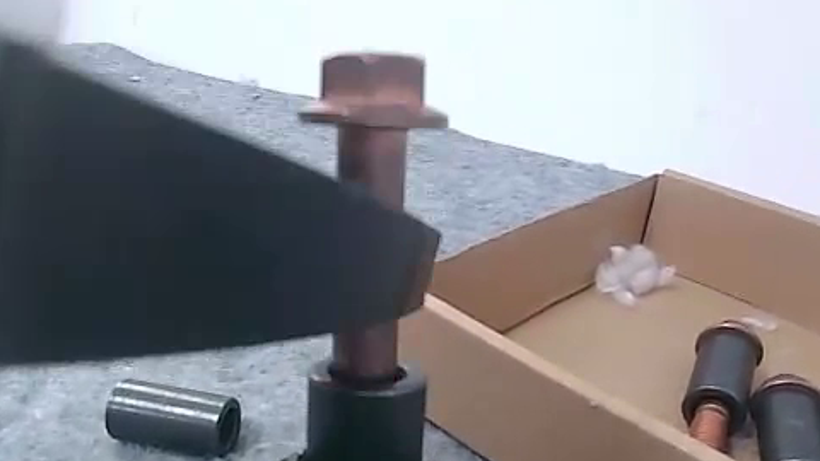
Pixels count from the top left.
Before I go further, how long is the spare sleeve located at [173, 417]? Answer: 36 mm.
Measure the spare sleeve located at [173, 417] to the bolt located at [371, 89], straight line. Answer: 135 mm.
Do you know how wide the spare sleeve located at [173, 417] is? Answer: 17 mm.
Which sits in front relative to the camera, the bolt located at [371, 89] or the spare sleeve located at [173, 417]? Answer: The bolt.
